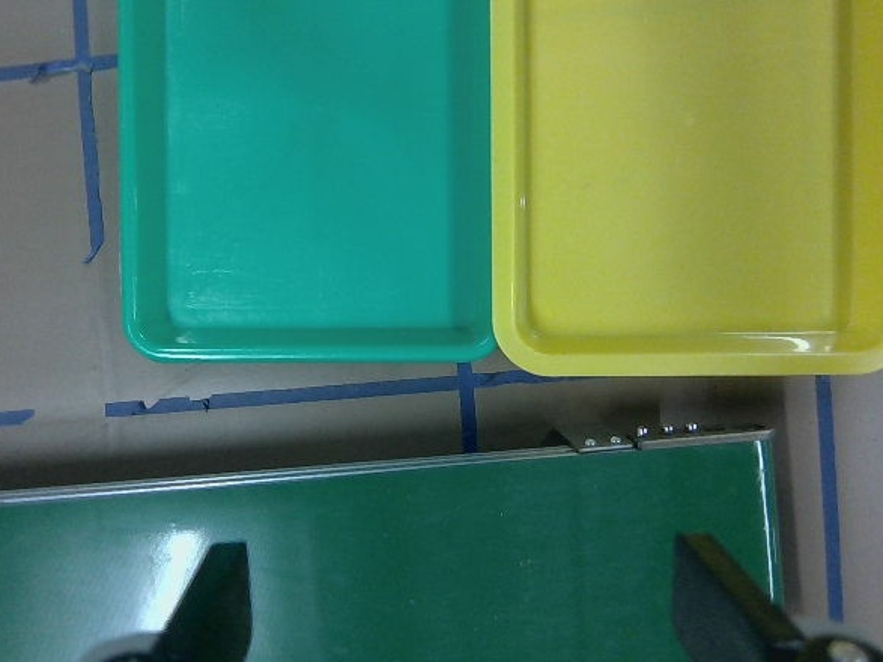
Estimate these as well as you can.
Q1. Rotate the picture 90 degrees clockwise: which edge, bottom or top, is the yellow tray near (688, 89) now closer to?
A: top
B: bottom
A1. B: bottom

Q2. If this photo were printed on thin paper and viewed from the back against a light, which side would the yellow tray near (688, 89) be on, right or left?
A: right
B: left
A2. B: left

